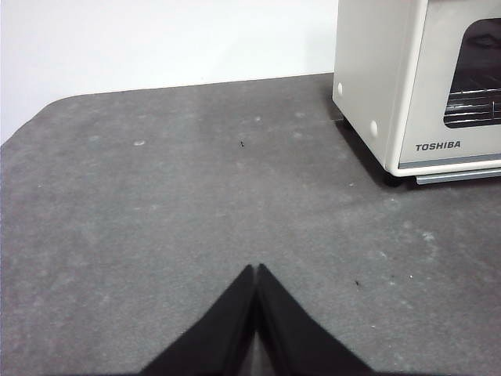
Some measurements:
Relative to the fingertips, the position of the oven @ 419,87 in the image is higher.
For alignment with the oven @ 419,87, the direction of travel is right.
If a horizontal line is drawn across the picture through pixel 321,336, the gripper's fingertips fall above it.
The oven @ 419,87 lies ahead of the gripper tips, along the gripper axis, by 0.195 metres.
